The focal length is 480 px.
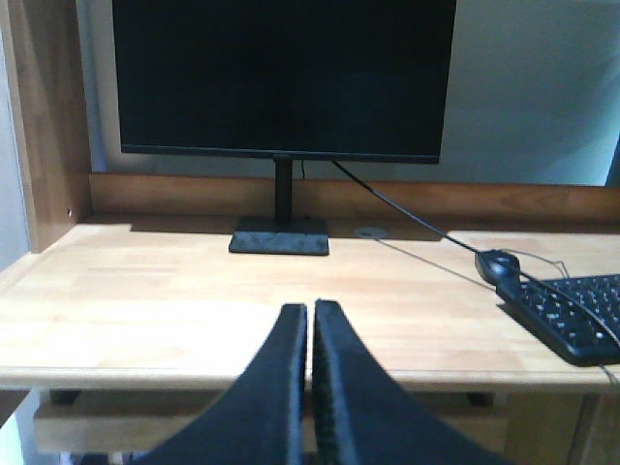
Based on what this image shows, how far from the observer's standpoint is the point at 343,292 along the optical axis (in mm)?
691

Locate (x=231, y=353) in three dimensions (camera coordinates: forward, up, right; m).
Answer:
(0.539, -0.154, -0.091)

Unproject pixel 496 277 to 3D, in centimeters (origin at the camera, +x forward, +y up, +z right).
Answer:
(73.3, -9.3, 27.9)

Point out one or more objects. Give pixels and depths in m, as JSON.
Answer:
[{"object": "monitor", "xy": [280, 77], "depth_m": 0.783}]

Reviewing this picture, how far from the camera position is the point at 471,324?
629 millimetres

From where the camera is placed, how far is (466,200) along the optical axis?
1021 mm

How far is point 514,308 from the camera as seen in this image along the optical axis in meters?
0.64

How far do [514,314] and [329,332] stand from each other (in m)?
0.63

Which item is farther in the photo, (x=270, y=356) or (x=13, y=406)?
(x=13, y=406)

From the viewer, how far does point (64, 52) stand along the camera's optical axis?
0.83 meters

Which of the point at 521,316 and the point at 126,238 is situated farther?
the point at 126,238

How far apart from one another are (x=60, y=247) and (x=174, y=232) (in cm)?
18.5

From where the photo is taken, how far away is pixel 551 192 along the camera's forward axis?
102.8 cm

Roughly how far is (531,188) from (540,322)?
1.665 feet

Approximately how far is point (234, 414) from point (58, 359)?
52.6 centimetres

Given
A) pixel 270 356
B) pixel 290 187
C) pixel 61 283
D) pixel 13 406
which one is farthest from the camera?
pixel 290 187

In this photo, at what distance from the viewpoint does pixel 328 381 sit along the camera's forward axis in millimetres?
86

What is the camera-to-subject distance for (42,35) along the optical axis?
749 millimetres
